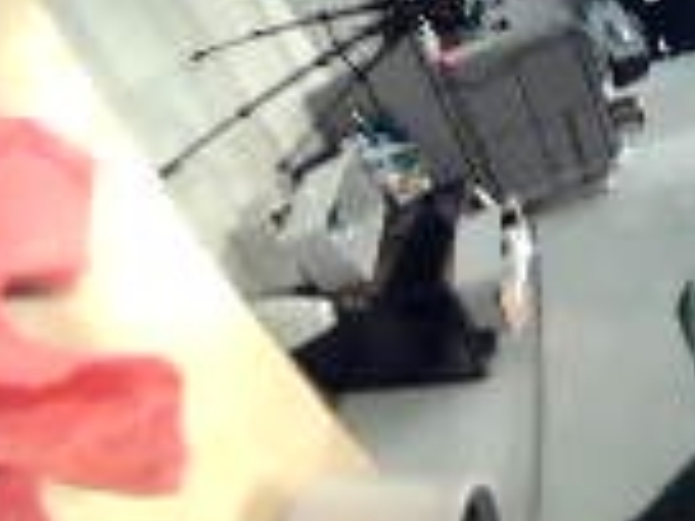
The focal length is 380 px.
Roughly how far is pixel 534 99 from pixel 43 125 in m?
1.880

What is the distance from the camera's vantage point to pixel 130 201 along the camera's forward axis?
348 mm

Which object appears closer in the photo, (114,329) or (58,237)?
(58,237)

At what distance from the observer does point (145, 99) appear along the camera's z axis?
1245 mm

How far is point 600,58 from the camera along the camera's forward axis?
4.957 ft

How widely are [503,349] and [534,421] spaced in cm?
32.7

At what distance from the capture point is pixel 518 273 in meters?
1.063

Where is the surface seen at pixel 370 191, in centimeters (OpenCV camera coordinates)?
(9.2, -27.6, 152.1)

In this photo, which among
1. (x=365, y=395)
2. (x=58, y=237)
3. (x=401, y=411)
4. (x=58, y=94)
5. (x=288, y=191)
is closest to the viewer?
(x=58, y=237)

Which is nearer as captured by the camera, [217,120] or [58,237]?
[58,237]

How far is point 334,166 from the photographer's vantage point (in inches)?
56.17

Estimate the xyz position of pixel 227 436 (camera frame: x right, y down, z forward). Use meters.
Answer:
(-0.126, 0.184, 0.366)

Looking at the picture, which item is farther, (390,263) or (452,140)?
(452,140)

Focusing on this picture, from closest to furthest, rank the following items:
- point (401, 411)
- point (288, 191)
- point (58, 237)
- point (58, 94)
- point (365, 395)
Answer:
1. point (58, 237)
2. point (58, 94)
3. point (401, 411)
4. point (365, 395)
5. point (288, 191)

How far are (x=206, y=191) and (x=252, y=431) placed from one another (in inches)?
45.74

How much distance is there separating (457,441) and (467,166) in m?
1.386

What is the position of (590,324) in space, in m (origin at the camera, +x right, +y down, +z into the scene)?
(0.827, 0.206, 1.163)

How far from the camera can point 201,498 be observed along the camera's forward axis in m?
0.318

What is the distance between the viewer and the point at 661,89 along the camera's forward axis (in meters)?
2.310

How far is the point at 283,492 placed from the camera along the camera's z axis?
1.312 ft

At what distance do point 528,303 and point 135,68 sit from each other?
173.7 cm

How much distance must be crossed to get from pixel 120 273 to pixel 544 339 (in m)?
1.292

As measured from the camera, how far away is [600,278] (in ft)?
4.283
